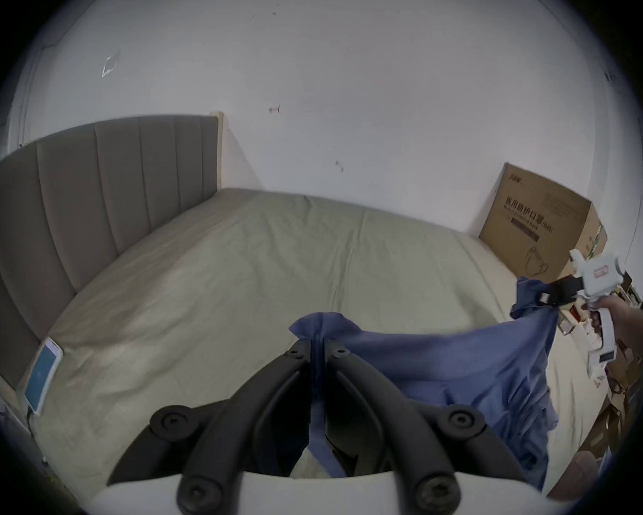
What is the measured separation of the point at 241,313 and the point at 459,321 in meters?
0.452

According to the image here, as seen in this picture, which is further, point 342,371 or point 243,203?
point 243,203

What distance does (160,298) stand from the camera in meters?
0.293

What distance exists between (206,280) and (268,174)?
70.5 centimetres

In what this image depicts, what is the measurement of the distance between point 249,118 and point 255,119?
0.102ft

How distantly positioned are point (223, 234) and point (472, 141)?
119.3cm

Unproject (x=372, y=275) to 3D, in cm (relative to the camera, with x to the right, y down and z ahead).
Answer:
(12.2, 4.3, 46.6)

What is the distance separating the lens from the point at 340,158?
847 millimetres

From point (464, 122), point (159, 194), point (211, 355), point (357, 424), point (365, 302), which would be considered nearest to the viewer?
point (357, 424)

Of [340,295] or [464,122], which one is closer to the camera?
[340,295]

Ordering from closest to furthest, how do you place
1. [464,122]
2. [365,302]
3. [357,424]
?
1. [357,424]
2. [365,302]
3. [464,122]

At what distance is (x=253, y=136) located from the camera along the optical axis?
799 millimetres

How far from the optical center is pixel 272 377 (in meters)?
0.071

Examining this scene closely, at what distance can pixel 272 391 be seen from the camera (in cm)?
6.2

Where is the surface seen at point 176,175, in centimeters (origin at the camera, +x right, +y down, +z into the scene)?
(-50.3, -28.7, 53.7)

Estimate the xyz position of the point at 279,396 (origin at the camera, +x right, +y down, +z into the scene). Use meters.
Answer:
(-0.015, 0.051, 0.062)

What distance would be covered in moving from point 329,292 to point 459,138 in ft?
3.270

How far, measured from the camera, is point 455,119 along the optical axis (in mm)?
676

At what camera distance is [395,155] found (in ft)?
2.682

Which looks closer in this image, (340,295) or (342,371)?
(342,371)

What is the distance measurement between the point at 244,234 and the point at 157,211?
320 millimetres

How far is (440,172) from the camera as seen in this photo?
32.86 inches

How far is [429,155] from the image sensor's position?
0.798 metres
